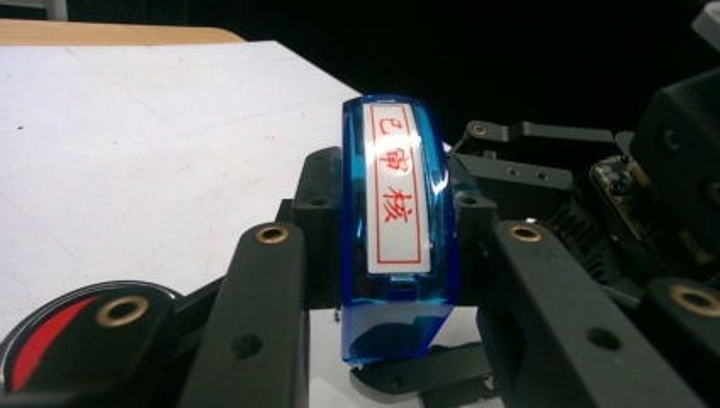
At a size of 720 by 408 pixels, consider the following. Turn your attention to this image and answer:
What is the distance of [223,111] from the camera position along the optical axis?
336mm

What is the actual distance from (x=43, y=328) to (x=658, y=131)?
0.216m

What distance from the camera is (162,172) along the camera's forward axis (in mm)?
243

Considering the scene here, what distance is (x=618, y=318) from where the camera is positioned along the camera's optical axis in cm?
5.3

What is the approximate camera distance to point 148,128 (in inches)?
10.83

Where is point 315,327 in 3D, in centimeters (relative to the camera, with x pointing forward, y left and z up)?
(19.7, 2.4, -6.5)

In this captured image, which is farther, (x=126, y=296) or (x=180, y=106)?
(x=180, y=106)

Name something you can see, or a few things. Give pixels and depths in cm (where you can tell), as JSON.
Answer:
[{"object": "white label", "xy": [393, 192], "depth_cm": 7.9}, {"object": "blue transparent stamp", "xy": [399, 255]}]

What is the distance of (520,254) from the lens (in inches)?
2.75

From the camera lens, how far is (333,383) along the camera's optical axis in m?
0.176

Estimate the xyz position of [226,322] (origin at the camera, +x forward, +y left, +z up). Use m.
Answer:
(0.055, 0.020, -0.018)

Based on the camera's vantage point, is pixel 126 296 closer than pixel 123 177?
Yes

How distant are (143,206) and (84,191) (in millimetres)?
32

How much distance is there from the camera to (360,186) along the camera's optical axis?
80mm

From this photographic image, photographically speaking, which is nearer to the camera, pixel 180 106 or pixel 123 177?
pixel 123 177

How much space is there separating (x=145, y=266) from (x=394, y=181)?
0.162 m

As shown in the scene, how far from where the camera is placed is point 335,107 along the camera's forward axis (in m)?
0.439
